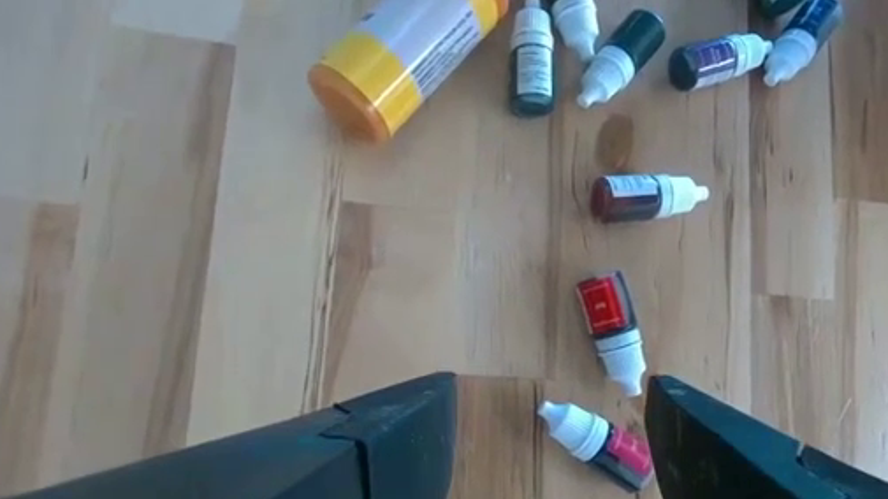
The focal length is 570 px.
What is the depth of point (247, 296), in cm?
20.8
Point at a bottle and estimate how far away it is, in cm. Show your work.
Pixel: (637, 41)
Edge pixels: (581, 106), (656, 16)
Size in the image = √((656 - 581)² + (106 - 16)²) = 117 px
Real size ≈ 5.1 cm
Depth = focal length · real size / size in the image = 570 · 5.1 / 117 = 24.8 cm
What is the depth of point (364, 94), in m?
0.192
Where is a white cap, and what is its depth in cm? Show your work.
Pixel: (577, 427)
Edge pixels: (539, 413), (602, 444)
Size in the image = √((602 - 539)² + (444 - 413)²) = 70 px
Real size ≈ 2.6 cm
Depth = focal length · real size / size in the image = 570 · 2.6 / 70 = 21.2 cm
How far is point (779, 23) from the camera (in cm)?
27.3
